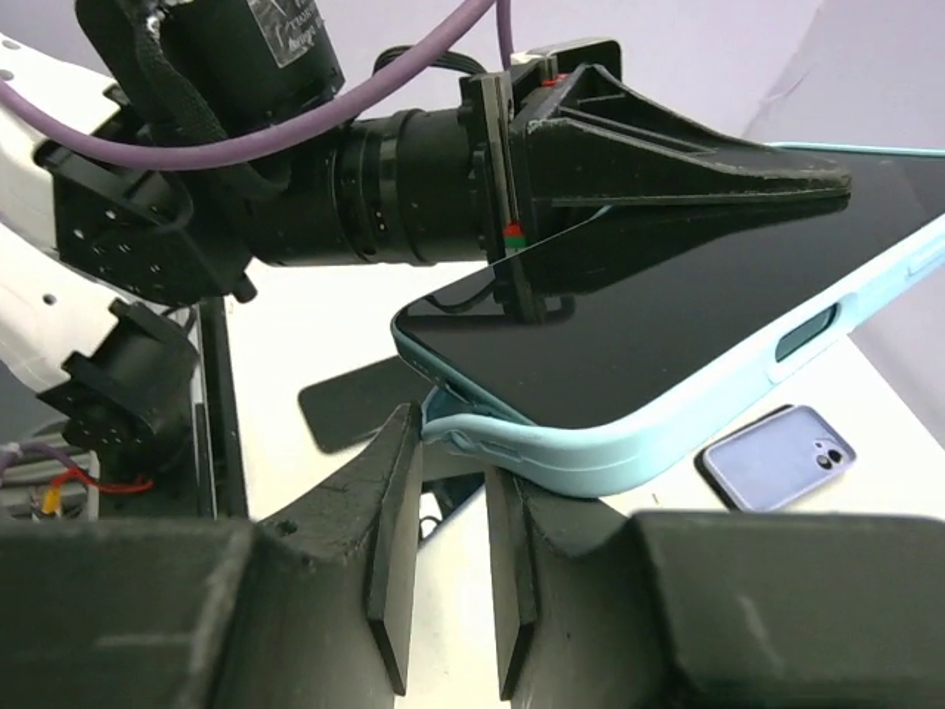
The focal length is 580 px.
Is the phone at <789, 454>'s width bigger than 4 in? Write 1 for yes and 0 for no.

0

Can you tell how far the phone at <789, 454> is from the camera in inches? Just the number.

22.5

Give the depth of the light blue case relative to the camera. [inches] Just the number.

3.4

